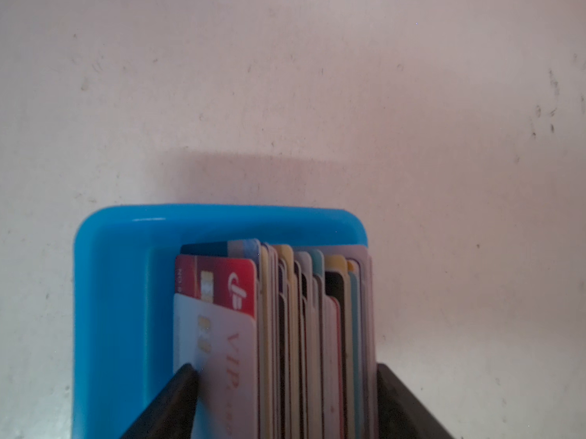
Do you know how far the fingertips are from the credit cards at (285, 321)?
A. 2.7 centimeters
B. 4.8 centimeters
A.

